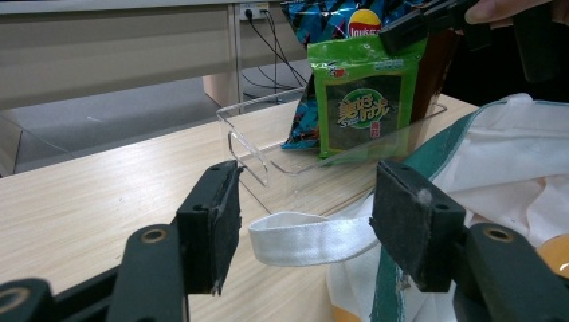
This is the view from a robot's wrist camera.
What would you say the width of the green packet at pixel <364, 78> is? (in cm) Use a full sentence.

To fit around the green packet at pixel <364, 78>, the fingers should spread 10.5 cm.

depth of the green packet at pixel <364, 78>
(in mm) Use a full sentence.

From the viewpoint of this photo, the green packet at pixel <364, 78> is 313 mm away.

